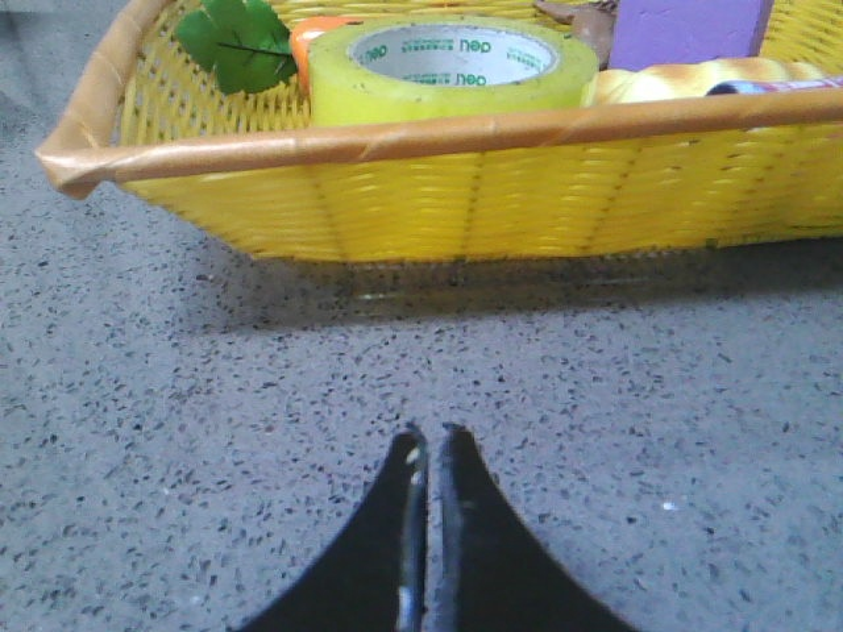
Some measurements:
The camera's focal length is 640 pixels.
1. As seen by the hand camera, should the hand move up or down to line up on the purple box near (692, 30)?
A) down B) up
B) up
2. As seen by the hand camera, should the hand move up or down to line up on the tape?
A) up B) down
A) up
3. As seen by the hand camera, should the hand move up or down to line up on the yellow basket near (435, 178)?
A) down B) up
B) up
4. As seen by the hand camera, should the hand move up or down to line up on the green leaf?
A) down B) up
B) up
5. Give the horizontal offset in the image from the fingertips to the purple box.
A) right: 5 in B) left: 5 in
A) right: 5 in
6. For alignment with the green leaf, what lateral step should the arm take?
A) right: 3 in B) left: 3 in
B) left: 3 in
